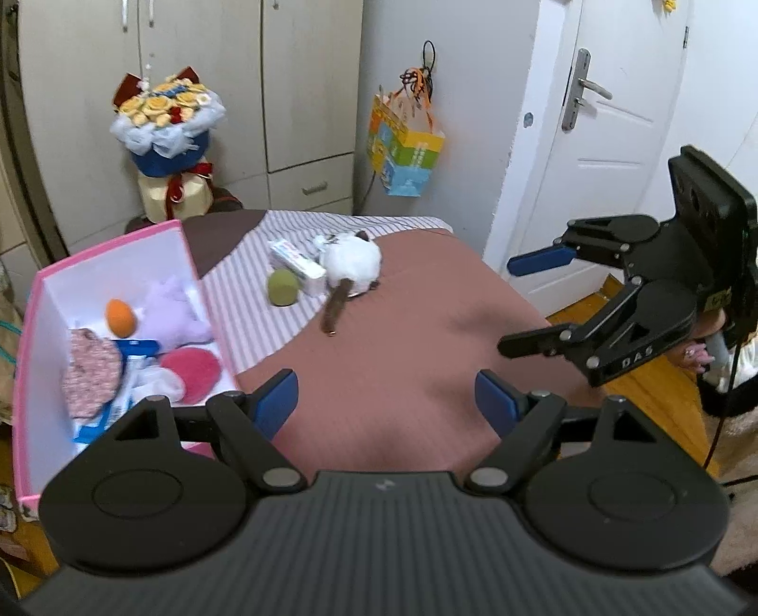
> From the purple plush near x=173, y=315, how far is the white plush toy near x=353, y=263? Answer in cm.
22.3
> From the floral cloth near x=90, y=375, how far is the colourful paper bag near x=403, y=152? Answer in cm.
80.3
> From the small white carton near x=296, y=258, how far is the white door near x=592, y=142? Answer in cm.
89.6
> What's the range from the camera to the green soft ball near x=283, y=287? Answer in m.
0.412
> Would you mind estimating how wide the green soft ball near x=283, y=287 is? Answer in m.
0.043
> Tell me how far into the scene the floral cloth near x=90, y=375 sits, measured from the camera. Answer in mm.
255
